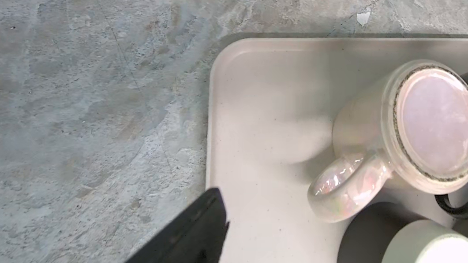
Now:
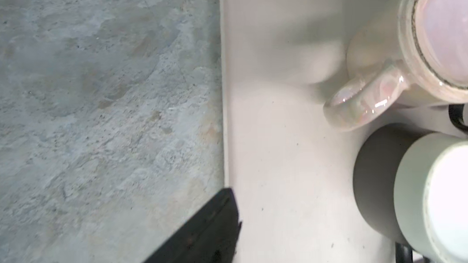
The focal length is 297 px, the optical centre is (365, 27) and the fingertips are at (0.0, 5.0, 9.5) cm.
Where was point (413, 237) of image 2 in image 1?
out of view
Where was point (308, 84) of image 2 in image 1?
[294, 164]
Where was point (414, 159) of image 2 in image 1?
[398, 253]
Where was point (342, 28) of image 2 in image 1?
[329, 103]
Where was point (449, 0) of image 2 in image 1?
[428, 90]
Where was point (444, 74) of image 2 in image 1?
[424, 167]
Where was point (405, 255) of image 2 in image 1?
out of view
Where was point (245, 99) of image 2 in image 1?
[229, 182]
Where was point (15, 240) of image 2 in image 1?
out of view
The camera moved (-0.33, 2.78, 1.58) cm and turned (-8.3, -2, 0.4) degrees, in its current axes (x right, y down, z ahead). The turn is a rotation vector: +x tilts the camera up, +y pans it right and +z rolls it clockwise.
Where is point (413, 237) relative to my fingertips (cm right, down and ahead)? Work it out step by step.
Same point in image 1: out of view, so can't triangulate
Estimated depth ≈ 18.2 cm
Right of the camera ≈ 3.0 cm
Down from the camera ≈ 12.0 cm
From the fingertips = (right, down, depth) - fingertips = (3.0, 12.0, 18.2) - (0.0, 5.0, 9.5) = (3.0, 7.0, 8.7) cm
Between the fingers? no
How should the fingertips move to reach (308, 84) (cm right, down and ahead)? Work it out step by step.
Same point in image 1: (294, 164)
Lens distortion: small, but non-square pixels can throw off triangulation
Estimated depth ≈ 26.7 cm
Right of the camera ≈ -5.0 cm
Down from the camera ≈ 4.8 cm
From the fingertips = (right, down, depth) - fingertips = (-5.0, 4.8, 26.7) - (0.0, 5.0, 9.5) = (-5.0, -0.2, 17.2) cm
Between the fingers? no
